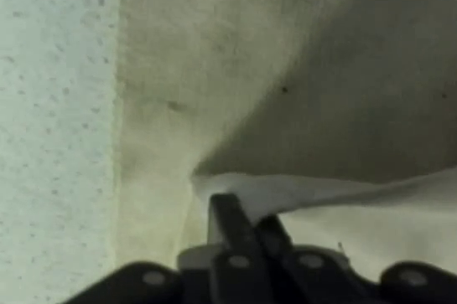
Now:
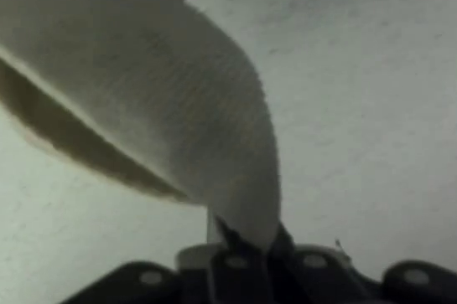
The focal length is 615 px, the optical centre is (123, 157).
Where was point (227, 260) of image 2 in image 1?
on the gripper
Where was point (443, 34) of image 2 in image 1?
out of view
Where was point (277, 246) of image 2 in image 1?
on the gripper
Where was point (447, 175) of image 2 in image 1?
out of view
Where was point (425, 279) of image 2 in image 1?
on the gripper
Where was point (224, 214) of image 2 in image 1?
on the gripper
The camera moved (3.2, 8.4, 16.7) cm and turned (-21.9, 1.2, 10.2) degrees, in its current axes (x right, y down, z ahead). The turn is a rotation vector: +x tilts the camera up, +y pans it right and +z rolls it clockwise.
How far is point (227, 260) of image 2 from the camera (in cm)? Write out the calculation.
Same point in image 1: it moves with the camera, so can't triangulate
Depth by eye ≈ 12.7 cm
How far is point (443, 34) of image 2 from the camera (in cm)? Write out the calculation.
Same point in image 1: out of view, so can't triangulate
Depth by eye ≈ 24.6 cm
